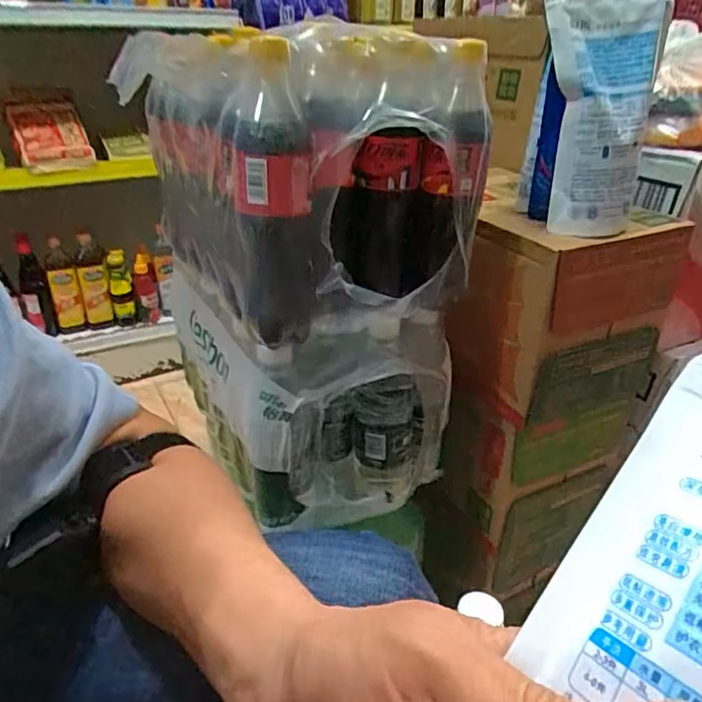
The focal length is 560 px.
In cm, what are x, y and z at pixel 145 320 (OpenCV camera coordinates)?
(-53.2, -7.9, 144.6)

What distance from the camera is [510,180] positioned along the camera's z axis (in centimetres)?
75.8

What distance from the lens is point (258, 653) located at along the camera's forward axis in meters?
0.195

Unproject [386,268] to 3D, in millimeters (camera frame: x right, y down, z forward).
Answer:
(35, -81, 544)

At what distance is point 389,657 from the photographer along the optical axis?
14.9cm

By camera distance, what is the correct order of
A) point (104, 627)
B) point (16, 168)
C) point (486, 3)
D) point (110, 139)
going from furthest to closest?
1. point (486, 3)
2. point (110, 139)
3. point (16, 168)
4. point (104, 627)

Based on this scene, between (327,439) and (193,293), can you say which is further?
(193,293)

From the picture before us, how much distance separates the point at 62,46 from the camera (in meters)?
1.297

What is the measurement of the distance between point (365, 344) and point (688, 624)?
43.1cm

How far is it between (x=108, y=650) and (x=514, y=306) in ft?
1.502

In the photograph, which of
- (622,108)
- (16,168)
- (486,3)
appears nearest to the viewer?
(622,108)

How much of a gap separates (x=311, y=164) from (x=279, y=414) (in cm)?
22.5

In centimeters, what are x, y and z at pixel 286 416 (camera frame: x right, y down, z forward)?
(-6.1, 6.2, 52.4)

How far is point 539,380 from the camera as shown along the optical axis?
0.601 m

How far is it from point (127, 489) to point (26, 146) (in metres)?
1.204

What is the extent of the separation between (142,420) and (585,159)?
44.5 cm

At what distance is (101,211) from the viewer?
1377 millimetres

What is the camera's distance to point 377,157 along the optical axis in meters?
0.482

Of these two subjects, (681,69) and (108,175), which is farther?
(108,175)

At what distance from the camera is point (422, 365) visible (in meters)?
0.587

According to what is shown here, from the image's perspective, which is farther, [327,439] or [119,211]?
[119,211]

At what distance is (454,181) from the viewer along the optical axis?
0.507 metres

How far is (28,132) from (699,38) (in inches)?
50.03
